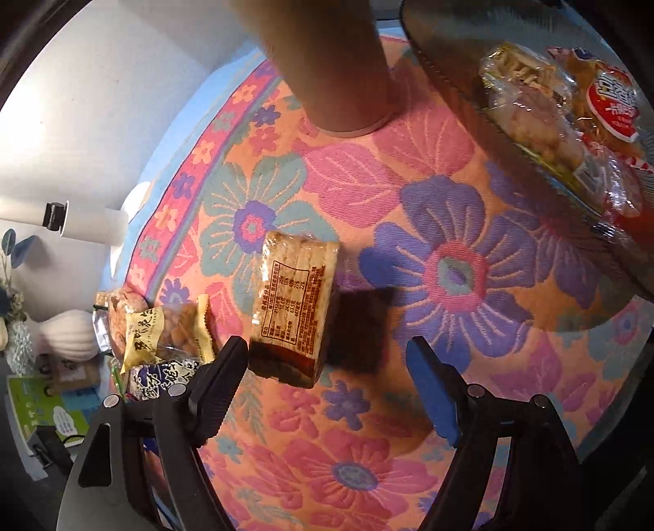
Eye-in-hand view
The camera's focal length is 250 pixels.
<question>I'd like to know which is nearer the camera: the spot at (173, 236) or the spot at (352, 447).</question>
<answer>spot at (352, 447)</answer>
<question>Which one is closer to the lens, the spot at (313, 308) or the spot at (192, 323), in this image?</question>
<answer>spot at (313, 308)</answer>
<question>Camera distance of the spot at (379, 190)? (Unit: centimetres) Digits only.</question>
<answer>15.2</answer>
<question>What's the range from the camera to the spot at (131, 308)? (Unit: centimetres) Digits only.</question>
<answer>19.6</answer>
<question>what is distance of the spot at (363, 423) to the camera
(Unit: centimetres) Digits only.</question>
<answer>14.8</answer>
